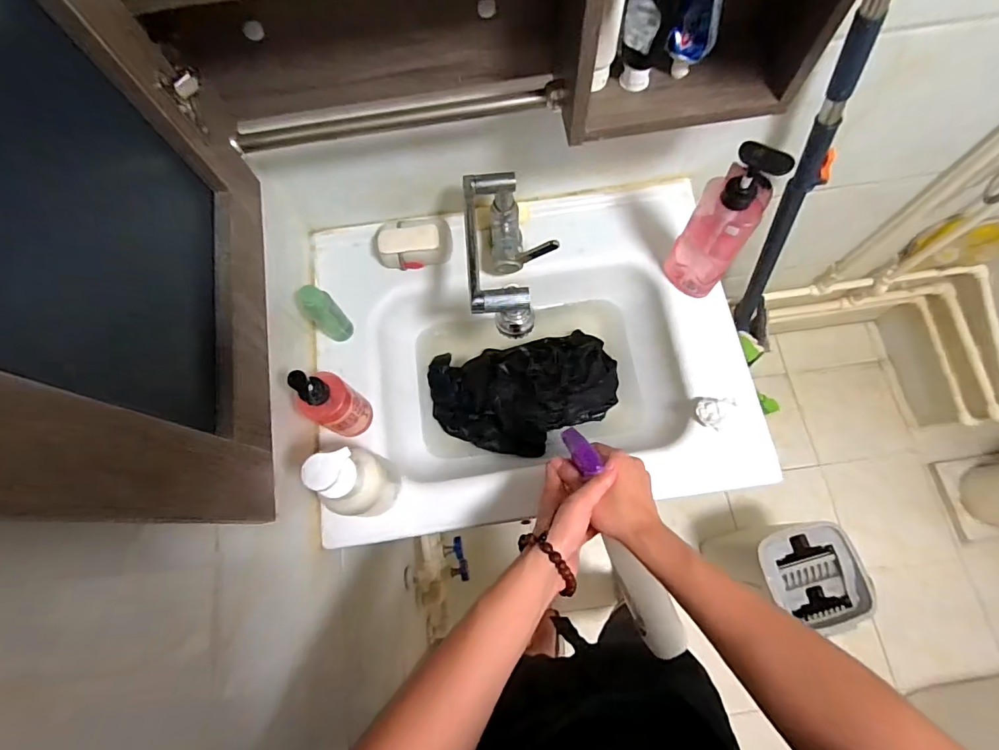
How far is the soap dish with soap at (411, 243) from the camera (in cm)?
72.4
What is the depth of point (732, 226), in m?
0.571
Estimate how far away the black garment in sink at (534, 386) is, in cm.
74.6
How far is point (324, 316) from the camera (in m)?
0.651
